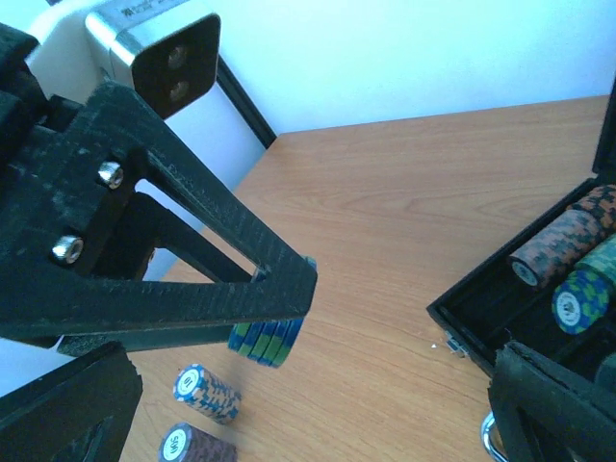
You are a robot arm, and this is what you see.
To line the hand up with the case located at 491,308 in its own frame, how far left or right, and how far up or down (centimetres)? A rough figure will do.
right: 16, then down: 14
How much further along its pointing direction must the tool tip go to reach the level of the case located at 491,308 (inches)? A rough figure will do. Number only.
8
